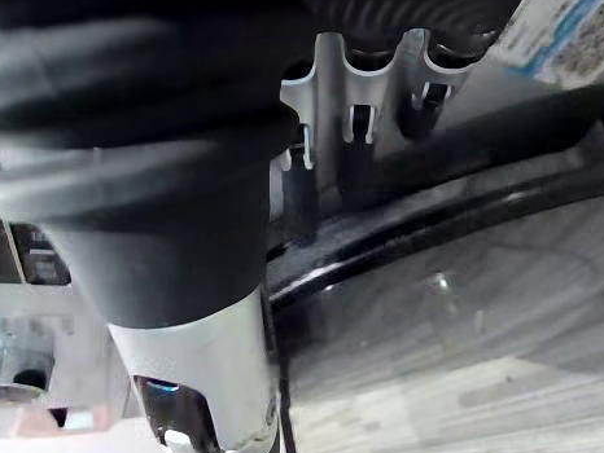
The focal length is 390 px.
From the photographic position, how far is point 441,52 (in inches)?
4.17

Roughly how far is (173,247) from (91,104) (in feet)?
0.073

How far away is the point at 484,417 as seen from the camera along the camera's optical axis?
0.202 m

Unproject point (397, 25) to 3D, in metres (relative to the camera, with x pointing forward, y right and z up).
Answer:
(0.074, 0.018, 0.038)

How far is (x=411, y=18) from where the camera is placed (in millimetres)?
74

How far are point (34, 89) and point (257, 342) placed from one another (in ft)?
0.189

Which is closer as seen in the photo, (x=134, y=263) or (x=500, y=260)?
(x=134, y=263)

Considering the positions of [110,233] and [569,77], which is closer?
[110,233]

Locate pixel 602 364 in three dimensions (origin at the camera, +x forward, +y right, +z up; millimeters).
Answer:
(172, 129, -60)

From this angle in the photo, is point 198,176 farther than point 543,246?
No

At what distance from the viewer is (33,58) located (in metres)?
0.041

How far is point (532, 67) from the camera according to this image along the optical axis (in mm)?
129

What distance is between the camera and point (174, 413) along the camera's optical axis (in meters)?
0.078

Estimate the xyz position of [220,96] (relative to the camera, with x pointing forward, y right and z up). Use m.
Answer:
(0.050, -0.010, 0.017)

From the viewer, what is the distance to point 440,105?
0.416 feet

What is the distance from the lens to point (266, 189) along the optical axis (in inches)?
2.58

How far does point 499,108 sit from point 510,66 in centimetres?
1.6

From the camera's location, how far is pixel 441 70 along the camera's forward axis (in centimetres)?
11.1

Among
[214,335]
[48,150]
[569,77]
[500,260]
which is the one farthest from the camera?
[500,260]

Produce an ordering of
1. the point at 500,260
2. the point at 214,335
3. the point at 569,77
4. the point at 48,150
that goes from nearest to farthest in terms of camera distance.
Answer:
the point at 48,150 < the point at 214,335 < the point at 569,77 < the point at 500,260

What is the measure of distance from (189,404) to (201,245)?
37mm

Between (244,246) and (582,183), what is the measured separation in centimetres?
14.3

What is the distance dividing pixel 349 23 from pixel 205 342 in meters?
0.064
